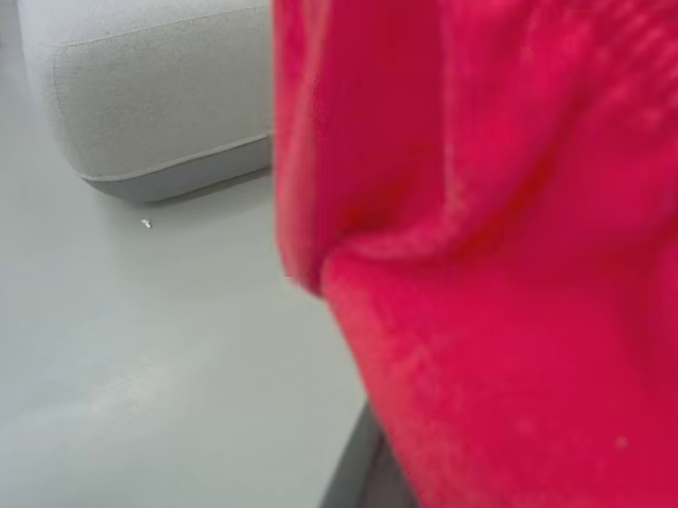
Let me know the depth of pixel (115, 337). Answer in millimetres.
It's about 737 millimetres away.

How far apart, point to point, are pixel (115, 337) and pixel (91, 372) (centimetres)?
It's about 5.5 centimetres.

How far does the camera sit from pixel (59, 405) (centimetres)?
Close to 66.6 centimetres.

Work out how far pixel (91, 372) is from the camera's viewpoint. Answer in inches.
It's about 27.5 inches away.

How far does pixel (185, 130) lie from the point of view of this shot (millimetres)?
870 millimetres from the camera.

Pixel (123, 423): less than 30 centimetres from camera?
No

